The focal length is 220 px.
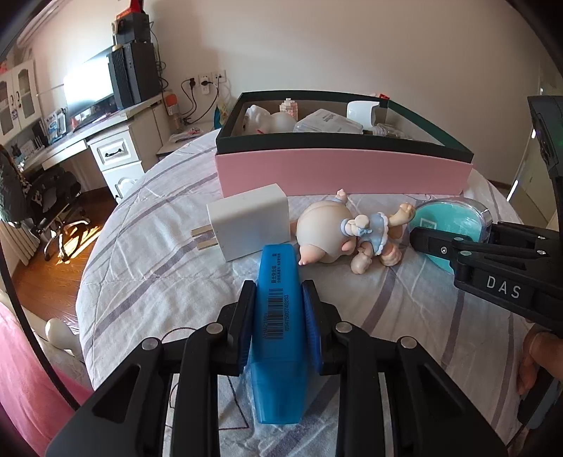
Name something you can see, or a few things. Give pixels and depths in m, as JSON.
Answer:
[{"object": "striped bedspread", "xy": [148, 253], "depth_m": 0.147}, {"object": "pink box", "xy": [341, 174], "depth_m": 0.182}, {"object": "white charger", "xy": [248, 221], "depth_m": 0.132}, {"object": "doll figurine", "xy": [347, 236], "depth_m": 0.121}, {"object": "blue highlighter", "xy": [278, 330], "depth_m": 0.091}]

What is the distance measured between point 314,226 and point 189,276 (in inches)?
3.42

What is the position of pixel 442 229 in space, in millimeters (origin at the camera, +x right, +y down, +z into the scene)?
(133, -2, 137)

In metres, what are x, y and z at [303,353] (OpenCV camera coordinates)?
(0.012, 0.054, 0.084)

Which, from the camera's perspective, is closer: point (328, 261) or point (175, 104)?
point (328, 261)

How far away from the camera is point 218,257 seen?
146 mm

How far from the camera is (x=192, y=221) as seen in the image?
17.2 cm

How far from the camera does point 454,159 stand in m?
0.17

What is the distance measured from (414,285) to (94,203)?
7.340 feet

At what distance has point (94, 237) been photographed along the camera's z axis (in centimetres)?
117.9

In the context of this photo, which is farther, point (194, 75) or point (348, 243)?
point (194, 75)

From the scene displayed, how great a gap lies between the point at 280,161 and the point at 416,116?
0.877 ft

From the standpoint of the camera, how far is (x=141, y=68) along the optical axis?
72.8cm

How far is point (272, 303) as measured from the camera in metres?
0.10

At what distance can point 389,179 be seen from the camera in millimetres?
186

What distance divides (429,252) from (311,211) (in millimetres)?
93

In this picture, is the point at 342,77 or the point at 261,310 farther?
the point at 342,77

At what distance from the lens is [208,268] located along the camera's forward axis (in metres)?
0.14
